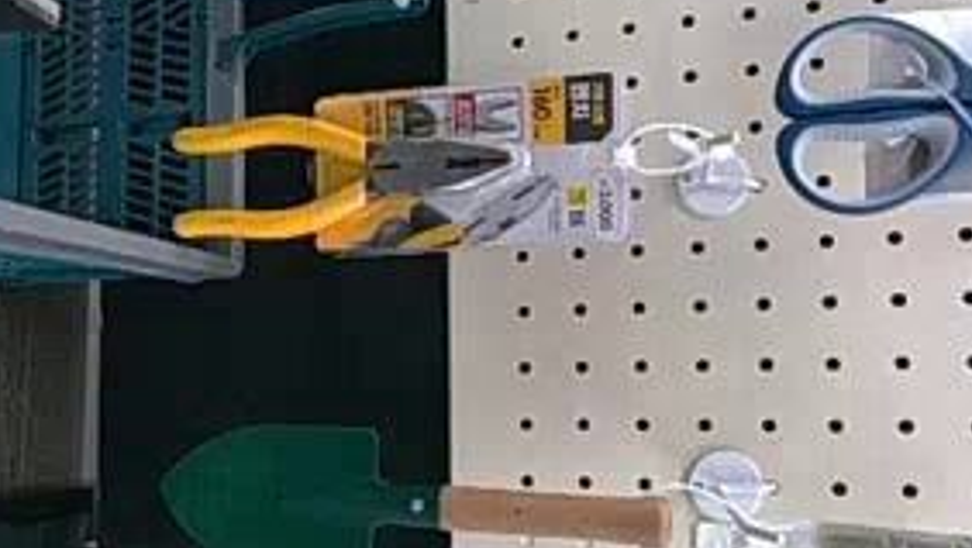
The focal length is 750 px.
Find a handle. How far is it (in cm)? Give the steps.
Pixel: (611, 522)
Edge pixels: (441, 512), (669, 524)
Span in pixels = sqrt((669 - 441)**2 + (524 - 512)**2) = 228 px
Actual span ~ 8.8 cm
Depth = focal length * actual span / span in pixels = 750 * 8.8 / 228 = 28.9 cm
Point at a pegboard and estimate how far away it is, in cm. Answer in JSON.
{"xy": [901, 349], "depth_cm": 34.8}
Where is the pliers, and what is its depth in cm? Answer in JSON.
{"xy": [411, 167], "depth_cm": 32.3}
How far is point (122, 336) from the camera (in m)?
0.514
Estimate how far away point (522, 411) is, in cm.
40.0
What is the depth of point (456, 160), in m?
0.320
